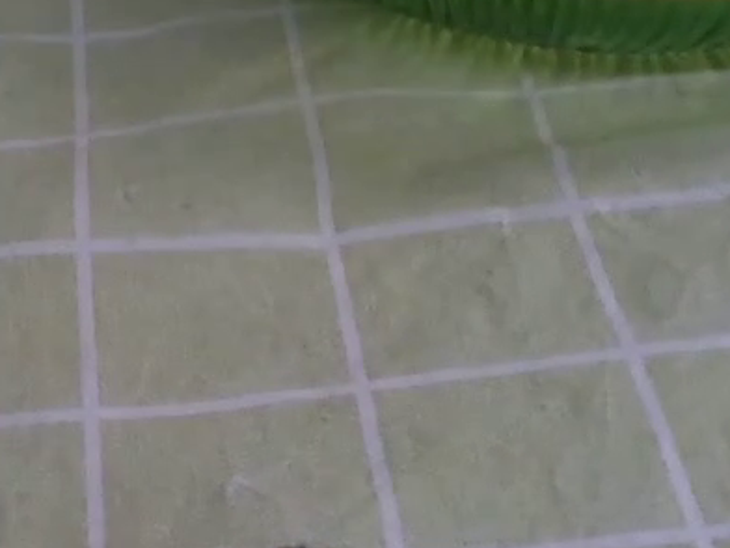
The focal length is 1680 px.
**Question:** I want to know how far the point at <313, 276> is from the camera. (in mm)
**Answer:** 322

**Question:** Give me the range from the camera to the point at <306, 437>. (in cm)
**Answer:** 29.3

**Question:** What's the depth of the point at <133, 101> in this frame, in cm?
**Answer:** 36.3

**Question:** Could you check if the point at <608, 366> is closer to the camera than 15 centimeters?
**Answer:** No.

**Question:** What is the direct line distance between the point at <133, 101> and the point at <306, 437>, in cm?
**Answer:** 10.5

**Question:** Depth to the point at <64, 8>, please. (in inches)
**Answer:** 15.4

